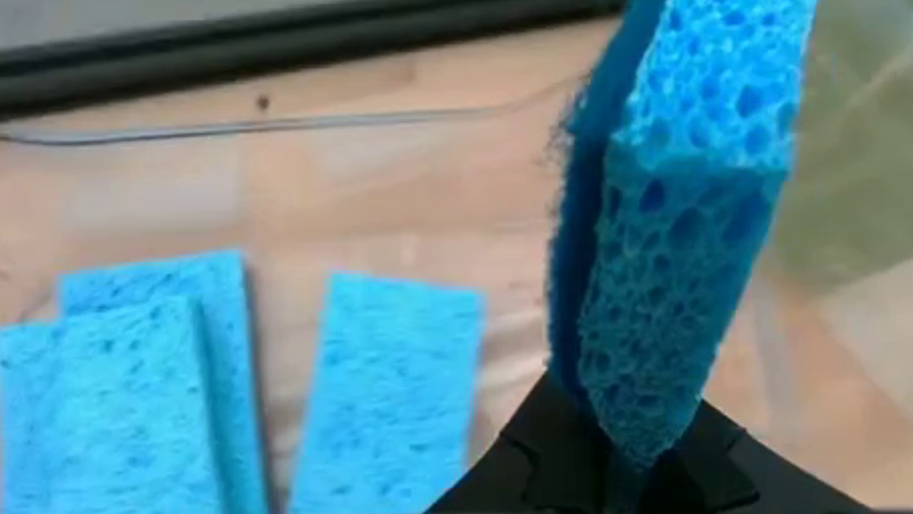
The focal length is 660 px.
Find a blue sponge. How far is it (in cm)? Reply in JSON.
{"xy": [389, 408], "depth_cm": 24.1}
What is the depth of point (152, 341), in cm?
22.5
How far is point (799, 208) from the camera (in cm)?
28.8
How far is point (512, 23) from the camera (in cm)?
32.1
